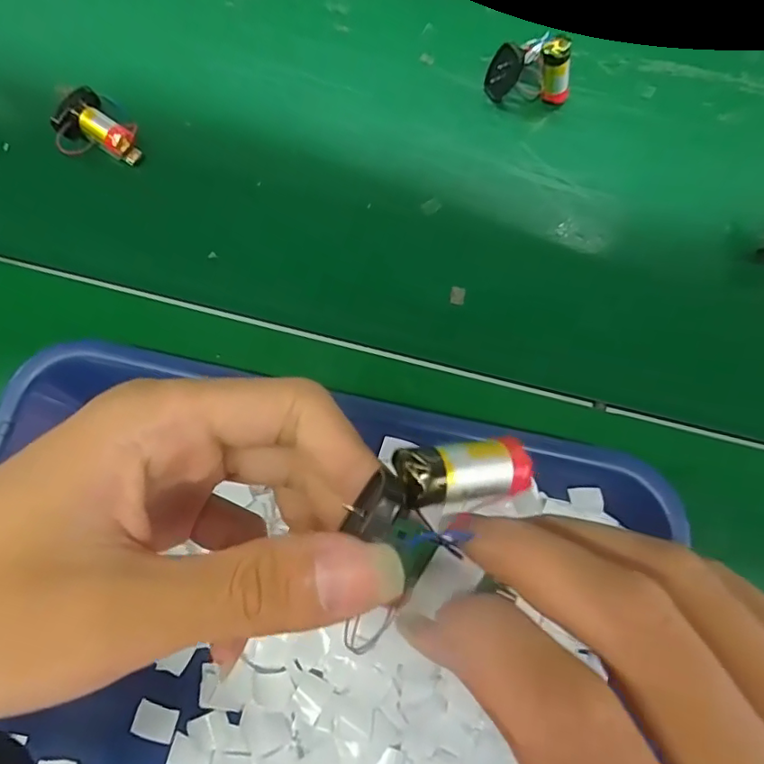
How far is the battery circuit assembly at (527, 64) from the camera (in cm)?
32.0
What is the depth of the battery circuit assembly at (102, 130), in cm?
32.1
